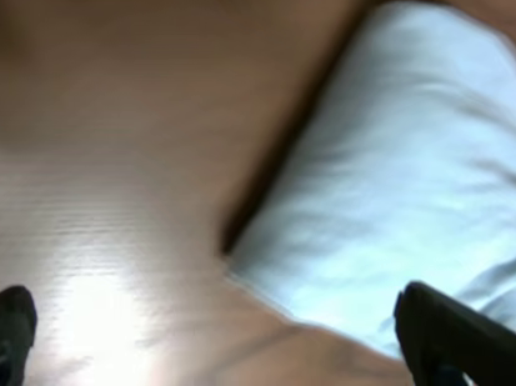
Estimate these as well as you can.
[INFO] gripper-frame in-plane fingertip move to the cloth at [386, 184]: 9.0cm right; 3.2cm down
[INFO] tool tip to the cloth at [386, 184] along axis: 11.5cm
